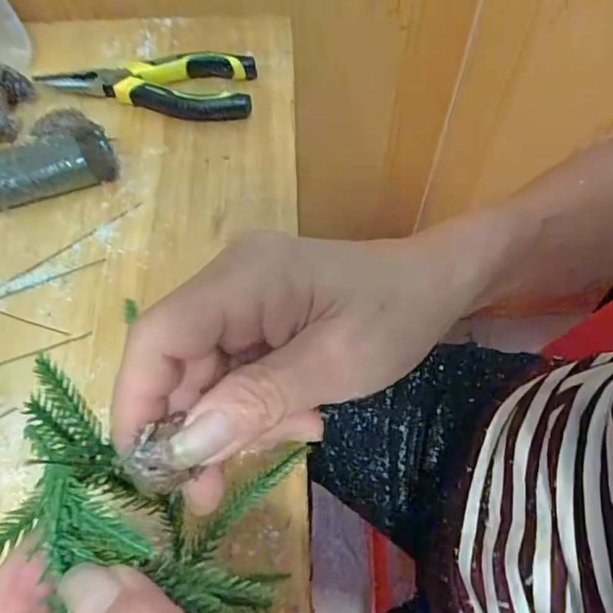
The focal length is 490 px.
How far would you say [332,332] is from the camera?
0.152m

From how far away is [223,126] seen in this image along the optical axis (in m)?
0.348

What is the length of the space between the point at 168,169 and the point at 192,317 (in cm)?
21.3

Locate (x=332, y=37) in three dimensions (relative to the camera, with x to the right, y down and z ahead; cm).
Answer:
(3.5, -36.3, 66.5)

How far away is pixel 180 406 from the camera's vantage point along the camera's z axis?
16.9 cm

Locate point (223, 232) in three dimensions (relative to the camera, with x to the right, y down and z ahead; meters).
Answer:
(-0.051, -0.045, 0.302)

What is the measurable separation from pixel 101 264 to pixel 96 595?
0.207 metres

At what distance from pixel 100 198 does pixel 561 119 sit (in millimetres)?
578

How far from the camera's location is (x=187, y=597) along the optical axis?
0.134 meters

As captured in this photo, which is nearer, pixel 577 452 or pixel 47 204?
pixel 577 452

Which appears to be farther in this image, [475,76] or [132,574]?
[475,76]

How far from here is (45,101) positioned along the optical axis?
361 millimetres

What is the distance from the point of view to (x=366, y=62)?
28.18 inches

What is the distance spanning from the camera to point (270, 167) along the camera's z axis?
331 millimetres

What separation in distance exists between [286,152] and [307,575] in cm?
25.9

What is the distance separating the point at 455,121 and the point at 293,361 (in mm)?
591

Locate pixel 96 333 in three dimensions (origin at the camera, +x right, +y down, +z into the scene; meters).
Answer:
(-0.114, 0.015, 0.269)

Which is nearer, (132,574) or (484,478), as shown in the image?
(132,574)

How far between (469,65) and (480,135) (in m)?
0.115

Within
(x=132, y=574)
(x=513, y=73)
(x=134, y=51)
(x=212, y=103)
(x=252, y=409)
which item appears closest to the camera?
(x=132, y=574)

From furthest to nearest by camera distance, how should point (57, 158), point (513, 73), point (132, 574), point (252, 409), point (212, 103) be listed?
point (513, 73) > point (212, 103) > point (57, 158) > point (252, 409) > point (132, 574)

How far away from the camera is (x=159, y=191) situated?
322 mm

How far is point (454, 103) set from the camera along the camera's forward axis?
62.0 centimetres
